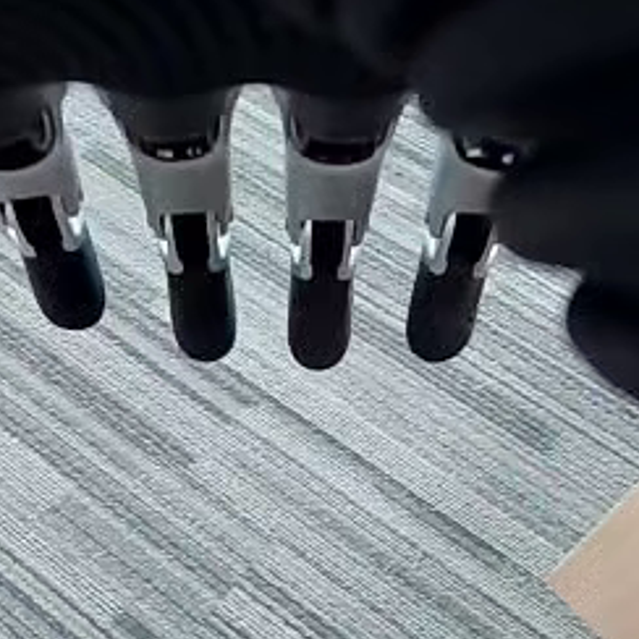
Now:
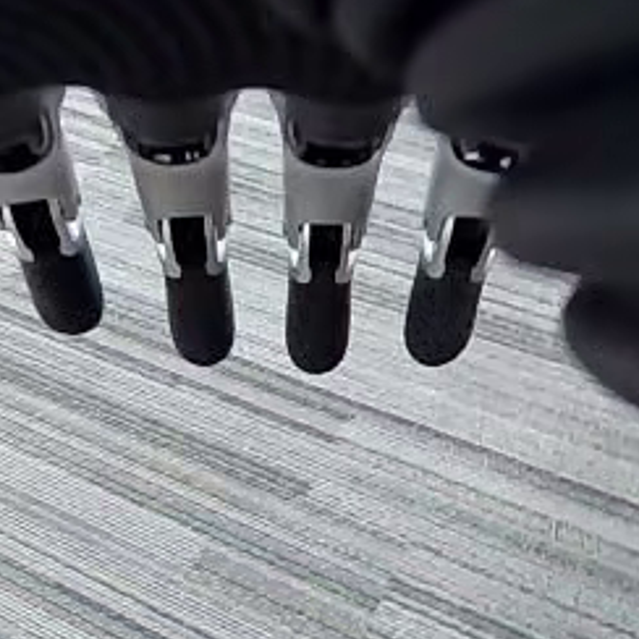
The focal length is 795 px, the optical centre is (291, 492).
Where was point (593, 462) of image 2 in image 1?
[471, 504]
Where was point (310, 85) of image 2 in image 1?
on the gripper
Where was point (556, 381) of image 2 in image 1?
[459, 420]
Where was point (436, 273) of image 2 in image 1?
on the gripper
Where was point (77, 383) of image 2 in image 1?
out of view
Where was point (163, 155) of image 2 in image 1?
on the gripper
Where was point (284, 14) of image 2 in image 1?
on the gripper
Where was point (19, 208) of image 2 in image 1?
on the gripper
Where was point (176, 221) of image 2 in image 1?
on the gripper
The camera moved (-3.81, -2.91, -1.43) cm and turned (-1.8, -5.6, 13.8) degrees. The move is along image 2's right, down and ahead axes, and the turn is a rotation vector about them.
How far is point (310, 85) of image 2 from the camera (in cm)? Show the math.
Same point in image 1: it moves with the camera, so can't triangulate
Depth: about 8.0 cm
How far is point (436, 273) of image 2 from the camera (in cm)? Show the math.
Same point in image 1: it moves with the camera, so can't triangulate
Depth: about 13.1 cm
